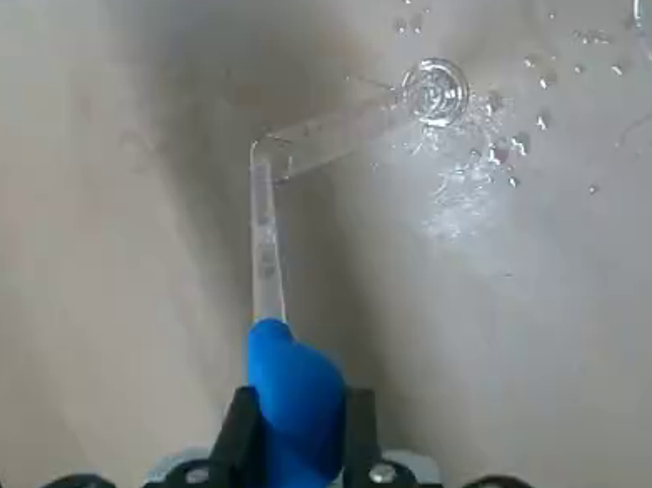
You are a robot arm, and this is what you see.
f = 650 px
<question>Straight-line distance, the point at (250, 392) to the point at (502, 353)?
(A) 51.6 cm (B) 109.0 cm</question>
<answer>(A)</answer>
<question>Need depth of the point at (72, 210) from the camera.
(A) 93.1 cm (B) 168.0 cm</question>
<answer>(A)</answer>
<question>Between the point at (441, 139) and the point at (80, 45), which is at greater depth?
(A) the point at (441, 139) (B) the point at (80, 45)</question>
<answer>(B)</answer>
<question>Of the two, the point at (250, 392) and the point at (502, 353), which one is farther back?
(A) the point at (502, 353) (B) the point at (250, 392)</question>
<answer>(A)</answer>
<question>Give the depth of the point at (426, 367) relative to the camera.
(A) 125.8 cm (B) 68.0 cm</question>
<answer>(B)</answer>
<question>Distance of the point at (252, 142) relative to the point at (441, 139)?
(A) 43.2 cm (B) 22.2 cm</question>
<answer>(B)</answer>
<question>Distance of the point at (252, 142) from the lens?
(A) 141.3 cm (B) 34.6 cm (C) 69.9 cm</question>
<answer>(C)</answer>
